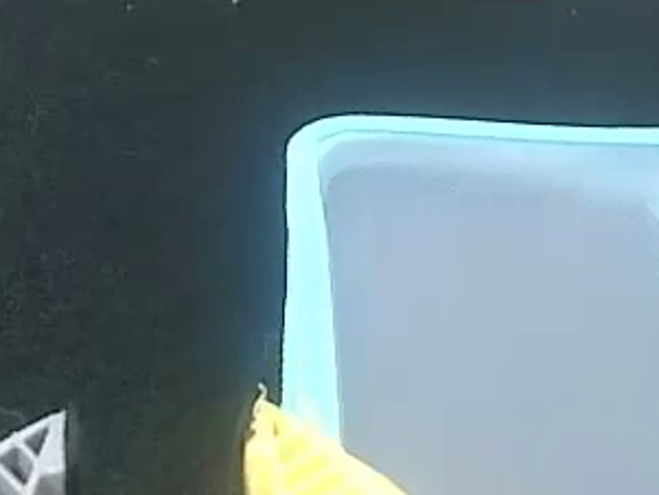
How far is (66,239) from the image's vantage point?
1.029ft

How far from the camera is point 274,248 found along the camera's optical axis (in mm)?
324

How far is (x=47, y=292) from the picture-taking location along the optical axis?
29.6cm

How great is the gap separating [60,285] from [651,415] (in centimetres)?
16.7

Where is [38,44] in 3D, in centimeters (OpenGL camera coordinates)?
(-11.6, 8.1, -38.6)

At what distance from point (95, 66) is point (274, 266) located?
124 mm

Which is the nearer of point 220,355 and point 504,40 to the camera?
point 220,355

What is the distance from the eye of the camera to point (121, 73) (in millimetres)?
380

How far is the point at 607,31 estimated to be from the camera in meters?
0.45

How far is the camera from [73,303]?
0.29 metres

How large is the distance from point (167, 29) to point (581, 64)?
0.17 metres

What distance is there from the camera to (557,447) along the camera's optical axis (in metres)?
0.24

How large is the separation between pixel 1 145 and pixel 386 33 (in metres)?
0.17

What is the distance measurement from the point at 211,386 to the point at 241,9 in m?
0.20

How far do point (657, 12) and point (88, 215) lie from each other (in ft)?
0.91

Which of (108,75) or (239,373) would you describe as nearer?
(239,373)

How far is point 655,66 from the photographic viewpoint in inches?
17.02

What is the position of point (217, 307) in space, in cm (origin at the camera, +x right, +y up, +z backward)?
(-3.4, -1.8, -30.3)

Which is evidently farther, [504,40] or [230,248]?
[504,40]

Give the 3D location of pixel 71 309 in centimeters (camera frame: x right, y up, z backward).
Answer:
(-7.7, -1.9, -29.3)

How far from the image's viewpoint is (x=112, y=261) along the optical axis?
31.0 cm
